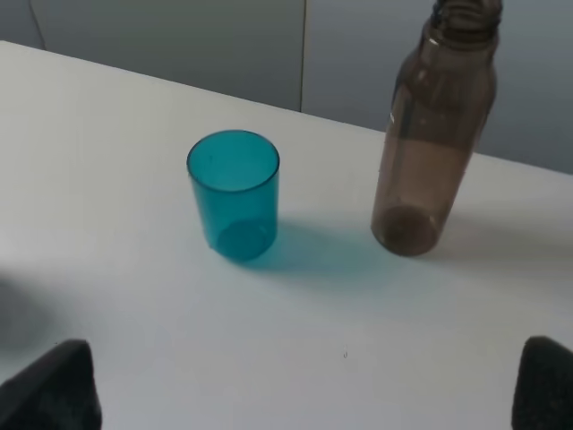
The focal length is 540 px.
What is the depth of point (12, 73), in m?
0.598
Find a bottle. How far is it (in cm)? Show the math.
Position in the image: (435, 135)
Endpoints: (389, 115), (480, 133)
Apparent size = √((480 − 389)² + (133 − 115)²) = 93 px
Physical size ≈ 6.0 cm
Distance = focal length × physical size ÷ apparent size = 540 × 6.0 ÷ 93 = 34.8 cm
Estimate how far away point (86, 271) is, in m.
0.457
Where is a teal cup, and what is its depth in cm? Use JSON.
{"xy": [234, 193], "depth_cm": 39.2}
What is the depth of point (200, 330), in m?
0.429
